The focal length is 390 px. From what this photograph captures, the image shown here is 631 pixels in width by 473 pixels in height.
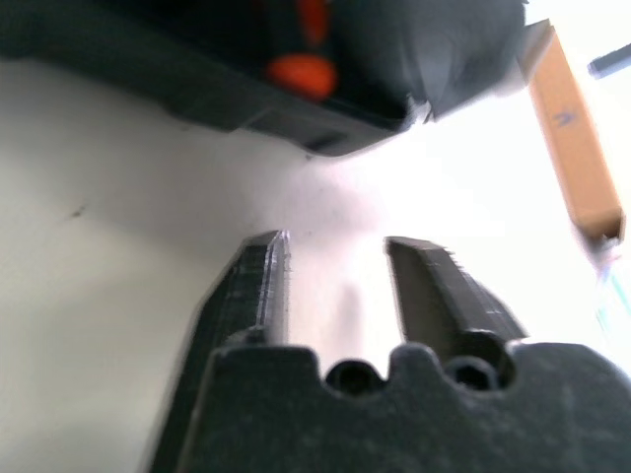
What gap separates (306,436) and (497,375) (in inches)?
1.29

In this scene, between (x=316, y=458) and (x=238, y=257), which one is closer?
(x=316, y=458)

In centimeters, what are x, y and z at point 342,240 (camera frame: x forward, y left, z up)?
(14.1, -1.1, -0.2)

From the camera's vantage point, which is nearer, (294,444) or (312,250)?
(294,444)

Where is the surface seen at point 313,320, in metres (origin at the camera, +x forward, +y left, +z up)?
(0.118, -0.001, -0.026)

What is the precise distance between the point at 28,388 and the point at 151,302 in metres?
0.027

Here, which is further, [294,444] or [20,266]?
[20,266]

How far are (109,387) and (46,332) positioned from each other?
0.055ft

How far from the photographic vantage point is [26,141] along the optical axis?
8.4 cm

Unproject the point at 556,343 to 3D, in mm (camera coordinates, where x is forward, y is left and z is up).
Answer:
(62, -40, -18)

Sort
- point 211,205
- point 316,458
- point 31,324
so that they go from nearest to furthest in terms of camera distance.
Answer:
point 316,458, point 31,324, point 211,205

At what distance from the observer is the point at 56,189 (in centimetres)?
8.5

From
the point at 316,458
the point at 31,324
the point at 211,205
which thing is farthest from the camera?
the point at 211,205

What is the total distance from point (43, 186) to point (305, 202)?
0.248 feet

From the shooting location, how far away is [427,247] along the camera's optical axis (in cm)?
9.0

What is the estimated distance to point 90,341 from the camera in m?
0.080

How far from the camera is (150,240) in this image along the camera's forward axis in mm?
94

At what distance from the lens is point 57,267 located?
8.1 cm

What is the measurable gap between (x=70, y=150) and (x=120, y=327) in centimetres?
4.3

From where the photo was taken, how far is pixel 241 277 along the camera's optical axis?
7.8cm

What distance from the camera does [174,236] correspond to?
0.098m

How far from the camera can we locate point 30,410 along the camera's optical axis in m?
0.070
